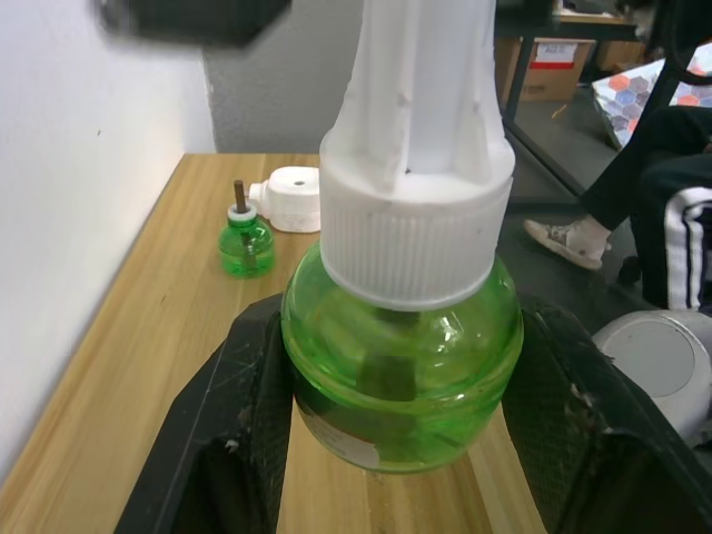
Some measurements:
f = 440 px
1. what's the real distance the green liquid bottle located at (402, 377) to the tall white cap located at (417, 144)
about 33 mm
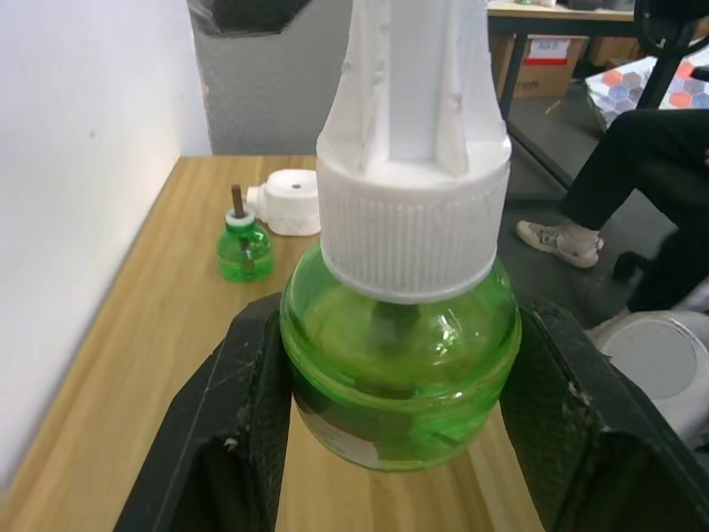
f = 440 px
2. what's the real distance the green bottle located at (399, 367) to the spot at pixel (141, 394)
about 248 mm
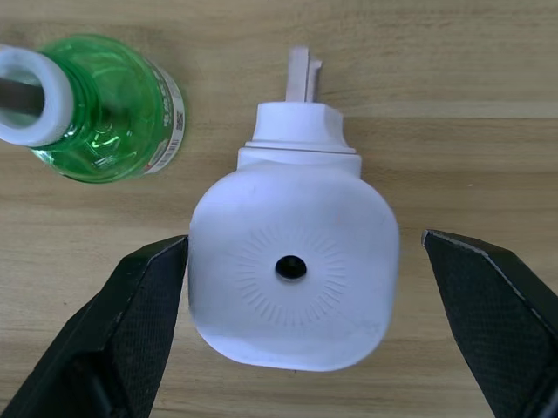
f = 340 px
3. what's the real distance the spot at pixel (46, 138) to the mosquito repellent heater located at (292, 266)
about 67 mm
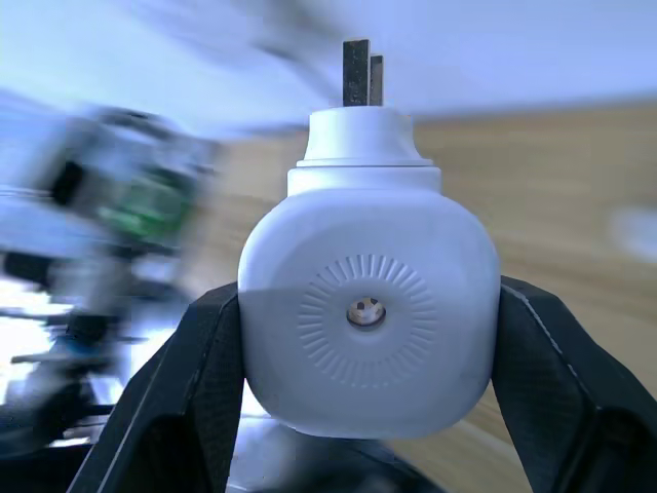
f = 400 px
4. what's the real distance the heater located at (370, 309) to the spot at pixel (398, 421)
about 25 mm
